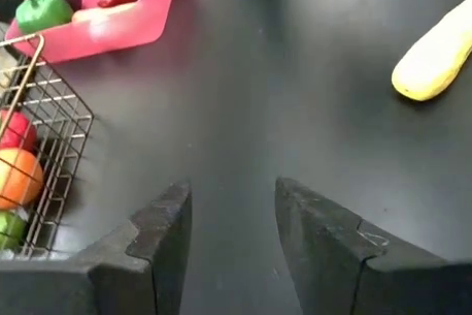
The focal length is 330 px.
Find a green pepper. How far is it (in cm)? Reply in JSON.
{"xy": [43, 11], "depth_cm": 49.4}
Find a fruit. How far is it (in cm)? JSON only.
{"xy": [426, 70], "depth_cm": 26.1}
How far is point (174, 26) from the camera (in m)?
0.469
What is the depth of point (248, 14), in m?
0.420
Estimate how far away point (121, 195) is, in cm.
36.1
